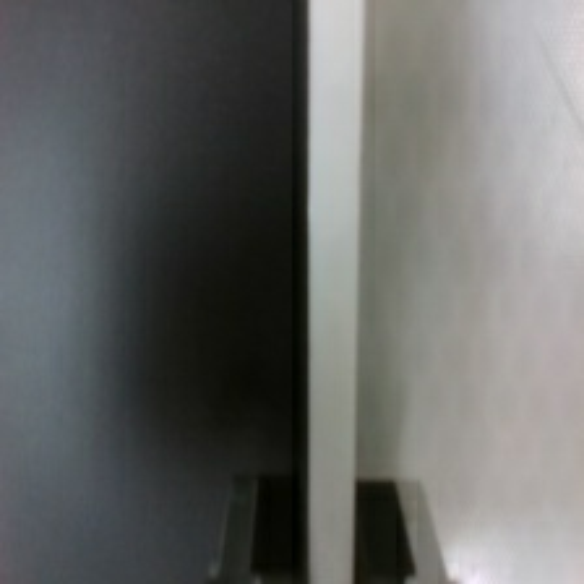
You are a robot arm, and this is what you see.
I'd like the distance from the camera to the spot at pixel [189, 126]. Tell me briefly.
The depth of the spot at pixel [189, 126] is 8.7 cm.

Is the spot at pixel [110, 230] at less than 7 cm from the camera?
No.

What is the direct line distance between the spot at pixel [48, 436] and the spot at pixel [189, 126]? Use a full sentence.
The straight-line distance between the spot at pixel [48, 436] and the spot at pixel [189, 126] is 5.5 cm.

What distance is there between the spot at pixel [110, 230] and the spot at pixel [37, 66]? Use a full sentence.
The 3D distance between the spot at pixel [110, 230] and the spot at pixel [37, 66] comes to 2.3 cm.

